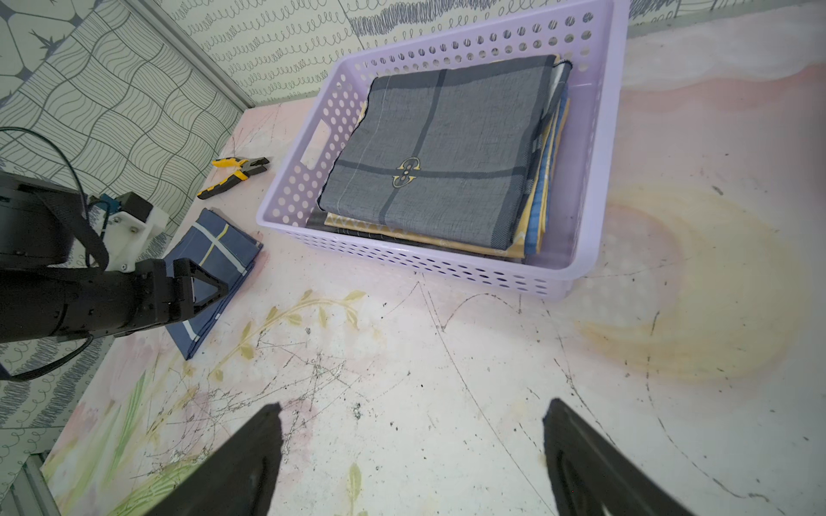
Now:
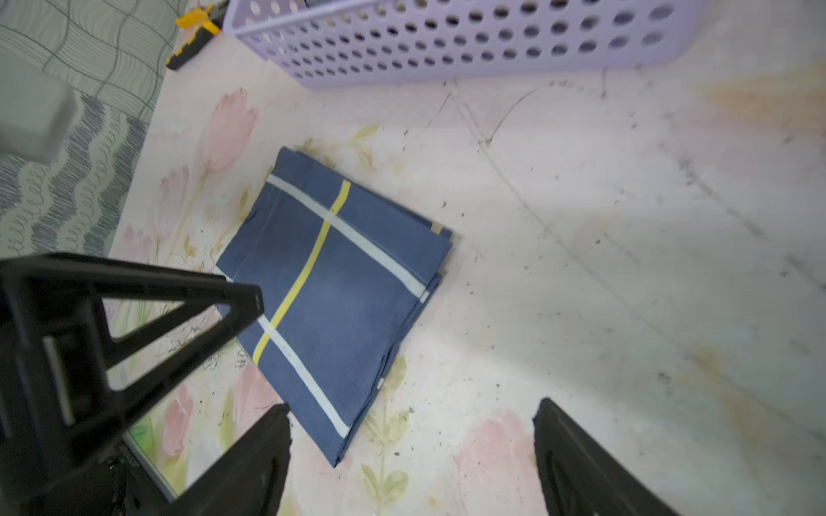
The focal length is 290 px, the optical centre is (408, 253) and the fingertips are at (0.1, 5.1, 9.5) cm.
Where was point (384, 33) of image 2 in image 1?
[372, 249]
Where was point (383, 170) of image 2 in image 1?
[364, 333]
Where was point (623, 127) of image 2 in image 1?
[531, 339]
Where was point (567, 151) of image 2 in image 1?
[496, 349]
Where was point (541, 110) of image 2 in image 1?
[479, 312]
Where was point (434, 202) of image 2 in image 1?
[401, 369]
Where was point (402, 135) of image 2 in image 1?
[382, 306]
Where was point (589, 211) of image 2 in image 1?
[509, 402]
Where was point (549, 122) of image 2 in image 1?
[484, 323]
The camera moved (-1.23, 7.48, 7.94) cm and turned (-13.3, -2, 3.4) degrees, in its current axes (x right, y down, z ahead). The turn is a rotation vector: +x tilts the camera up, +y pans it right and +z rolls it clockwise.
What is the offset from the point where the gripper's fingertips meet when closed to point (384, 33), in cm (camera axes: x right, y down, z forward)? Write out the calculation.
Same point in image 1: (372, 249)
Lens distortion: small, but non-square pixels can throw off triangulation
Depth ≈ 20.1 cm
Right of the camera ≈ -1.7 cm
Down from the camera ≈ -14.2 cm
Offset = (right, down, depth) - fingertips = (-1.7, -14.2, 20.1) - (0.1, 5.1, 9.5) = (-1.8, -19.3, 10.6) cm
If I closed now, would that point be between the fingertips? no
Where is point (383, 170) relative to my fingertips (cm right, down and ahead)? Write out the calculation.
Same point in image 1: (364, 333)
Lens distortion: small, but non-square pixels can throw off triangulation
Depth ≈ 25.2 cm
Right of the camera ≈ -2.2 cm
Down from the camera ≈ -6.7 cm
Offset = (right, down, depth) - fingertips = (-2.2, -6.7, 25.2) - (0.1, 5.1, 9.5) = (-2.3, -11.8, 15.7) cm
If I closed now, would that point be between the fingertips? no
